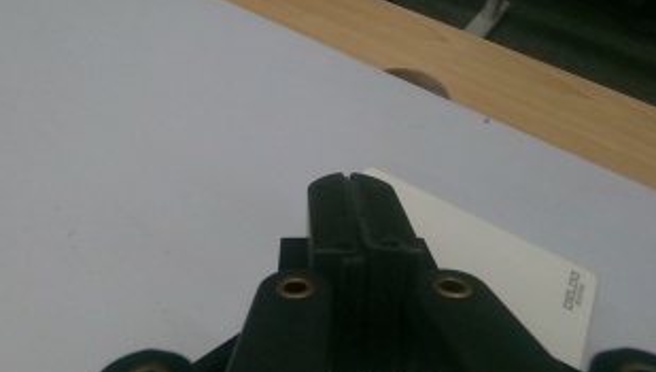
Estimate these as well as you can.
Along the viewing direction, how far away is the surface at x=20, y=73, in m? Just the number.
0.216
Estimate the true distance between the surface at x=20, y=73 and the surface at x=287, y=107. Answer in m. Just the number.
0.133
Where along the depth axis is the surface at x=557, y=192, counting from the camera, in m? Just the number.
0.207
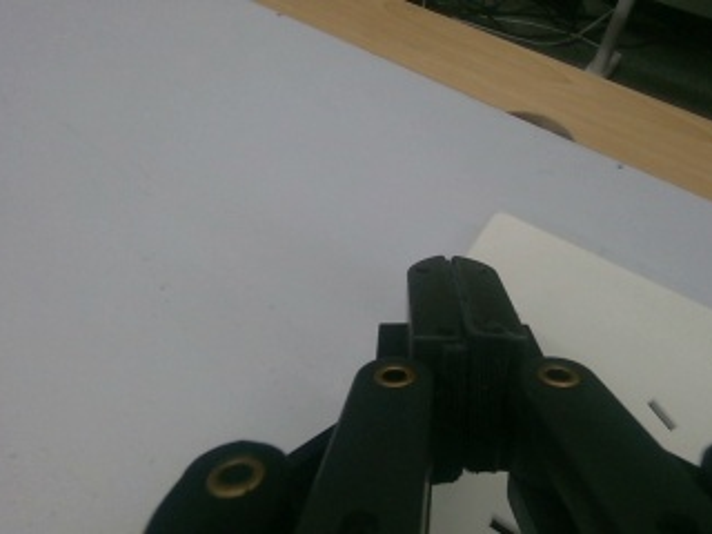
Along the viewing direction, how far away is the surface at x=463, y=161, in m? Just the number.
0.205
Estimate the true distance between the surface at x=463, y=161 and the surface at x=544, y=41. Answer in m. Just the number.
1.628
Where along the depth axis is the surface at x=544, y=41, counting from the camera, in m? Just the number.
1.554
